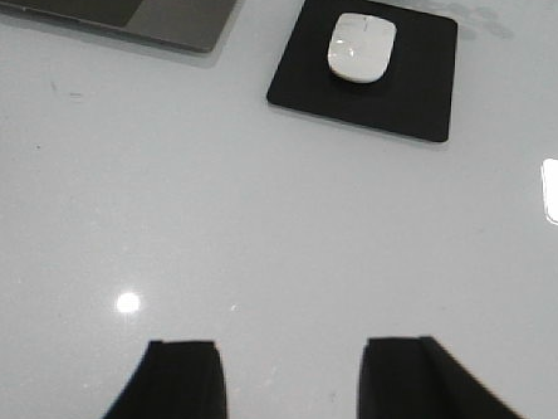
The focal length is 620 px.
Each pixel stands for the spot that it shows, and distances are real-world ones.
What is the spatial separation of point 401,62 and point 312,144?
6.18 inches

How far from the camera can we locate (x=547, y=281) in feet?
1.48

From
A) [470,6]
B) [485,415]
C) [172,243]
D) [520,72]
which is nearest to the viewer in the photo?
[485,415]

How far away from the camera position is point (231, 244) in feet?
1.44

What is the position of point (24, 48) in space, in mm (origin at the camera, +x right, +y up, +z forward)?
(-228, 144, 560)

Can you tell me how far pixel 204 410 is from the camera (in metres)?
0.08

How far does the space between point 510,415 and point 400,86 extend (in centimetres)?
52.5

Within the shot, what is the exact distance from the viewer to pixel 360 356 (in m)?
0.39

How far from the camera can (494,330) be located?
16.41 inches

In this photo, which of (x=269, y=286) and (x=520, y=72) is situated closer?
(x=269, y=286)

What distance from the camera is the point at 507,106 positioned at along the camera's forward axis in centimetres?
58.5

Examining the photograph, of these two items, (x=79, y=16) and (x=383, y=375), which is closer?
(x=383, y=375)

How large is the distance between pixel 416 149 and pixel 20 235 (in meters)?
0.32

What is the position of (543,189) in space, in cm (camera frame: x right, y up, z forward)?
(21.9, 1.7, 51.5)

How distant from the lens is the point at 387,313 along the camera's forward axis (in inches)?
16.36

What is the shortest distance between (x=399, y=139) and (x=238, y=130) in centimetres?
13.9

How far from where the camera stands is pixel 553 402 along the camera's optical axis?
38.7cm

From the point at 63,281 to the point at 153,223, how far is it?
7.4 cm

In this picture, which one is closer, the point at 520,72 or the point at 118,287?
the point at 118,287

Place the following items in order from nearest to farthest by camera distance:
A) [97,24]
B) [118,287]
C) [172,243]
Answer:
[118,287]
[172,243]
[97,24]

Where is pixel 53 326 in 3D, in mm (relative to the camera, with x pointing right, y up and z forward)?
(-139, -72, 382)

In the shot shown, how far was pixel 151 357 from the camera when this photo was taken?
3.88 inches

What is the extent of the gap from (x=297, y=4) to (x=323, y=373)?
42.6cm
